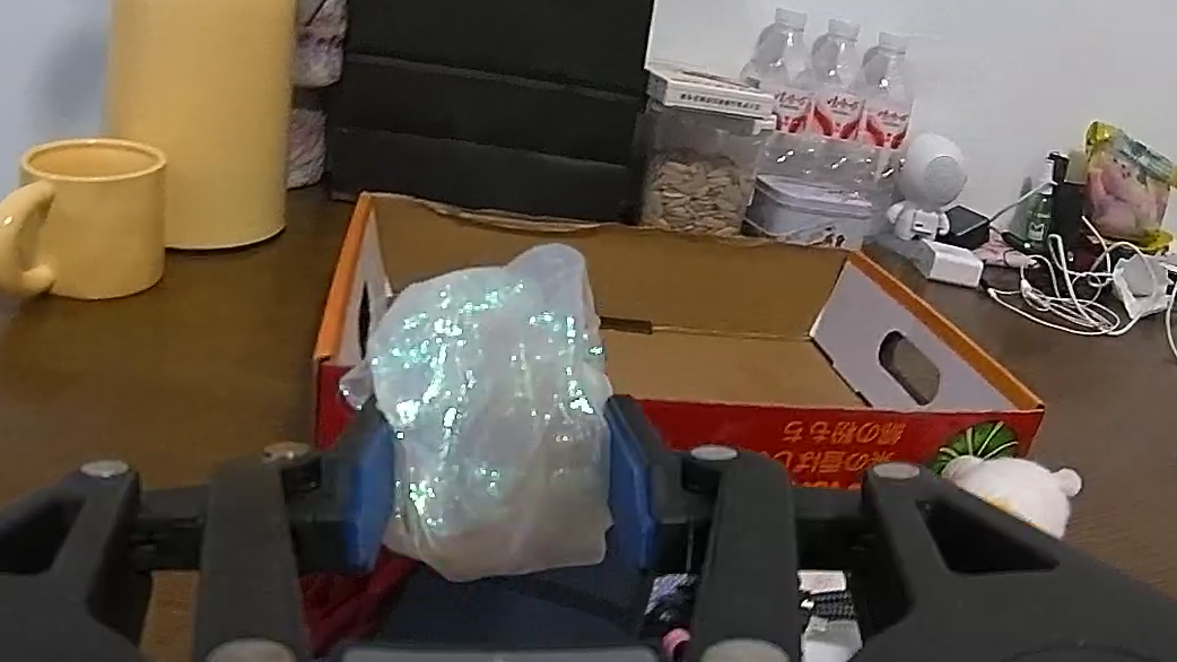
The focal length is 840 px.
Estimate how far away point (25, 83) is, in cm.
77.2
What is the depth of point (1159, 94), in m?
0.845
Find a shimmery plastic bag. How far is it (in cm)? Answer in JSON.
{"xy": [493, 407], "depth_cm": 14.2}
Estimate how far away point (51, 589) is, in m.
0.067
